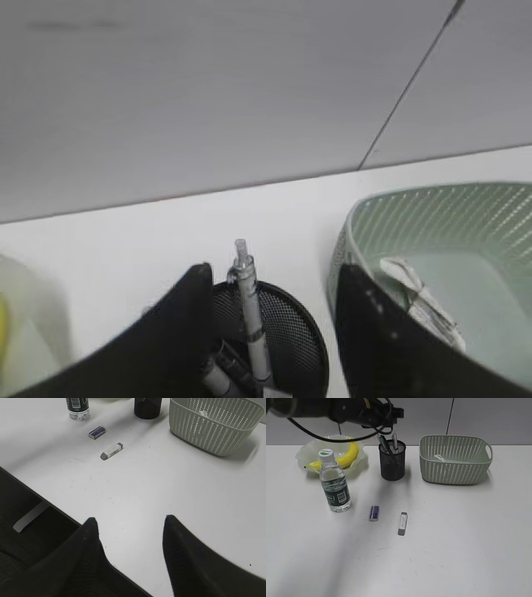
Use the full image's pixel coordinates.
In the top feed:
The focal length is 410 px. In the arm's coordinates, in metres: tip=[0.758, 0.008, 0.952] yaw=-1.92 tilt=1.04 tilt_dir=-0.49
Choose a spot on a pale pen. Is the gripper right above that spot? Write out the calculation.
Pale pen: at (251, 324)
Spot straight below the gripper: (219, 377)
Offset right in the picture ≈ 0.014 m
Offset up in the picture ≈ 0.025 m
Picture right, in the arm's axes = (cos(yaw), sin(yaw)) = (cos(-1.92), sin(-1.92)) = (-0.342, -0.940)
Picture up, in the arm's axes = (-sin(yaw), cos(yaw)) = (0.940, -0.342)
Move = offset right * picture right + offset up * picture up = 0.014 * (-0.342, -0.940) + 0.025 * (0.940, -0.342) = (0.019, -0.022) m
Goal = tip + move = (0.758, 0.008) + (0.019, -0.022) = (0.777, -0.014) m
Length of the move = sqrt(0.019^2 + (-0.022)^2) = 0.029 m
Lined up (within 0.02 m)? 0.029 >= 0.02, so no
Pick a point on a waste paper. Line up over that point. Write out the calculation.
Waste paper: at (420, 301)
Spot straight below the gripper: (219, 377)
Offset right in the picture ≈ 0.161 m
Offset up in the picture ≈ 0.077 m
Picture right, in the arm's axes = (cos(yaw), sin(yaw)) = (cos(-1.92), sin(-1.92)) = (-0.342, -0.940)
Picture up, in the arm's axes = (-sin(yaw), cos(yaw)) = (0.940, -0.342)
Move = offset right * picture right + offset up * picture up = 0.161 * (-0.342, -0.940) + 0.077 * (0.940, -0.342) = (0.017, -0.178) m
Goal = tip + move = (0.758, 0.008) + (0.017, -0.178) = (0.775, -0.170) m
Length of the move = sqrt(0.017^2 + (-0.178)^2) = 0.179 m
Lined up already (within 0.02 m)? 0.179 >= 0.02, so no
